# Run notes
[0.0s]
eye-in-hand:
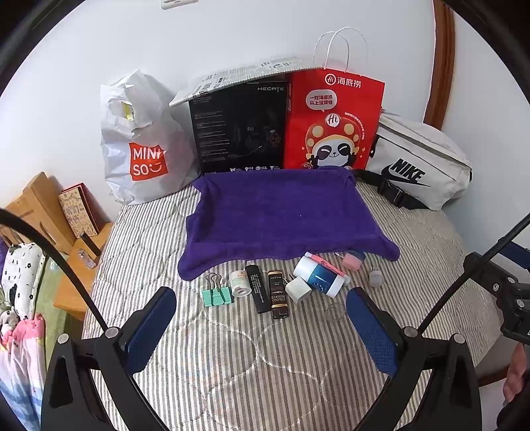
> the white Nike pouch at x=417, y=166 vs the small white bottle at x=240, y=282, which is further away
the white Nike pouch
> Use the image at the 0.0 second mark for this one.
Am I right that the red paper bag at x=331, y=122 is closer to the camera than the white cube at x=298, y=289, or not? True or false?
false
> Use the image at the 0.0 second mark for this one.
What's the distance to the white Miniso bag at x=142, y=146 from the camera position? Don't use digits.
thirty-three centimetres
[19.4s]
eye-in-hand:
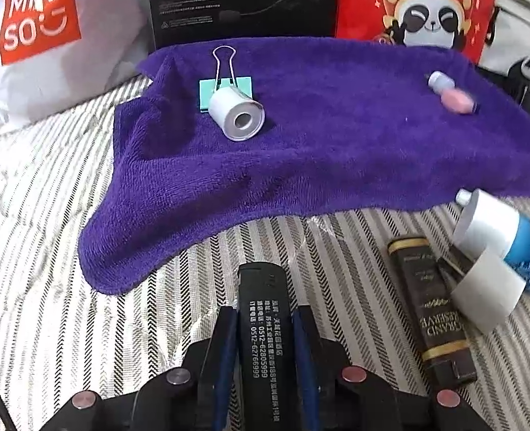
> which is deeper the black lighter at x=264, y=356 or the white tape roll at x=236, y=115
the white tape roll
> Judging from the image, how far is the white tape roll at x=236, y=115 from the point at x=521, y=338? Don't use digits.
twenty-one centimetres
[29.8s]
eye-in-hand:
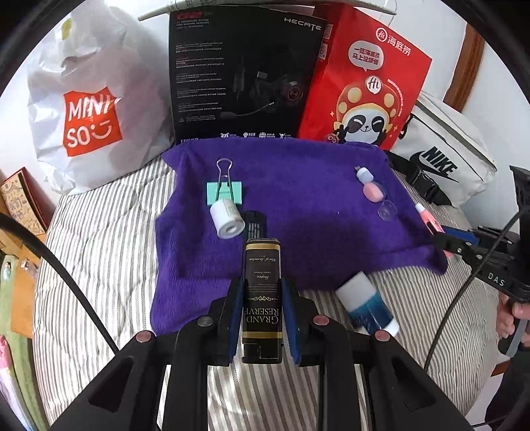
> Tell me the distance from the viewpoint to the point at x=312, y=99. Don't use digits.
twenty-seven centimetres
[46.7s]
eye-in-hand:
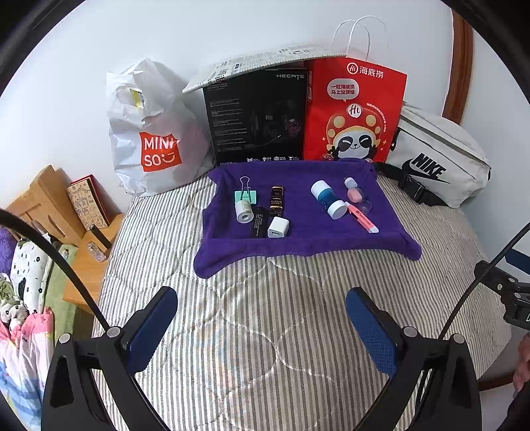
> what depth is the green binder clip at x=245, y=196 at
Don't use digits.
thirty-nine centimetres
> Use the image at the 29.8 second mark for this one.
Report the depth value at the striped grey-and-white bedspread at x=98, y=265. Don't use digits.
eighteen centimetres
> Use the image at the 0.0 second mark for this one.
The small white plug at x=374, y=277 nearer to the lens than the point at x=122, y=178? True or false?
true
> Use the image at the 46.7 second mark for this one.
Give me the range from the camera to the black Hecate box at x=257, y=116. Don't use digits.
thirty-eight centimetres
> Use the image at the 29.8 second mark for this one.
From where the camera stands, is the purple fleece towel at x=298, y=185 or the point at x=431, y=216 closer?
the point at x=431, y=216
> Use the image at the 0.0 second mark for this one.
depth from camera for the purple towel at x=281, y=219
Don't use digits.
forty centimetres
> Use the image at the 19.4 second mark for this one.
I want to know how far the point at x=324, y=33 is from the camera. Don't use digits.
thirty-two centimetres
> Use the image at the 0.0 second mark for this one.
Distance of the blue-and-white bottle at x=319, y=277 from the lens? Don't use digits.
twenty-eight centimetres
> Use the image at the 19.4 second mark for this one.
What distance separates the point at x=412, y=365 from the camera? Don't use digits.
eleven centimetres
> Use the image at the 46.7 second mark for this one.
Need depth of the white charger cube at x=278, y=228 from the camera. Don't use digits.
thirty-two centimetres
